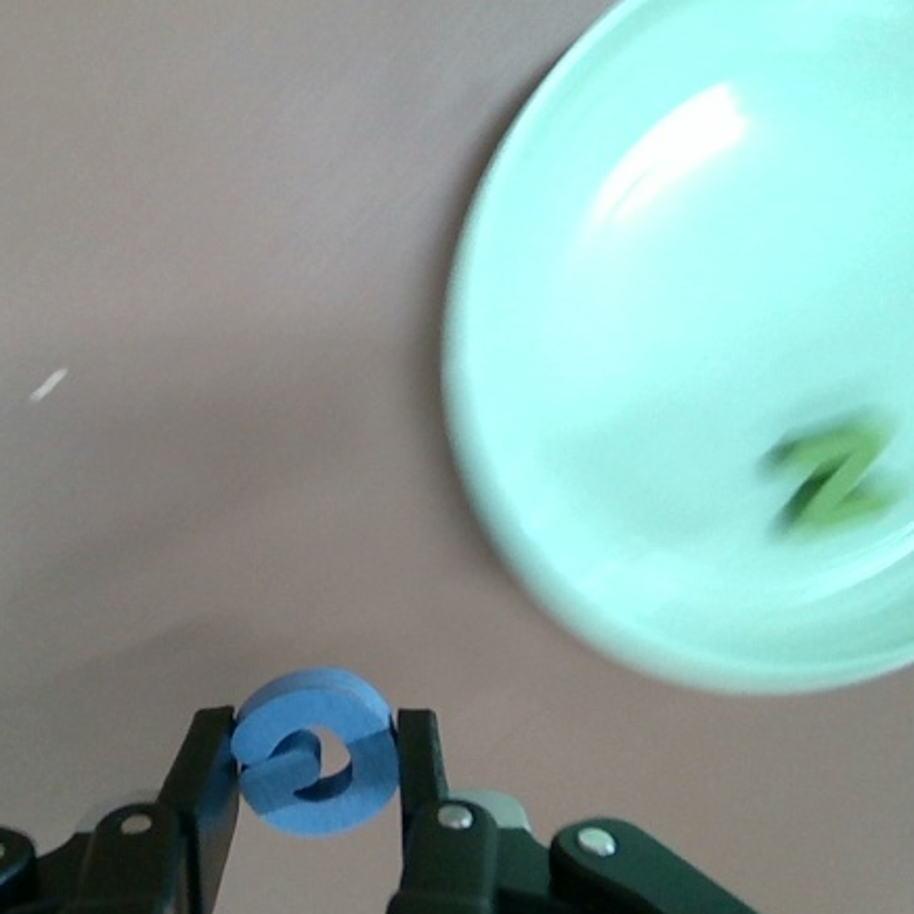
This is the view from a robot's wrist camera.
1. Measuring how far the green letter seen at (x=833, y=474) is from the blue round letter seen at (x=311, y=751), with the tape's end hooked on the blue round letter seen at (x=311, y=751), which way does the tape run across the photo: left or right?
right
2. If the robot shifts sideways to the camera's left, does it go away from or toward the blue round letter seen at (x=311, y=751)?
toward
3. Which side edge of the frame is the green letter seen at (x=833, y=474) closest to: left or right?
right
